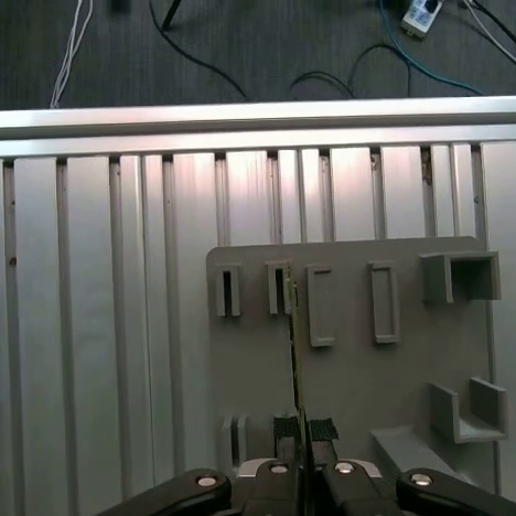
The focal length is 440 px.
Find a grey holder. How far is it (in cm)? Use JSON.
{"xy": [481, 425], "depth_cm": 30.2}
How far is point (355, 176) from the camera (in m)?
0.34
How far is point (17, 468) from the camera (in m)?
0.32
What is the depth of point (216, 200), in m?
0.33
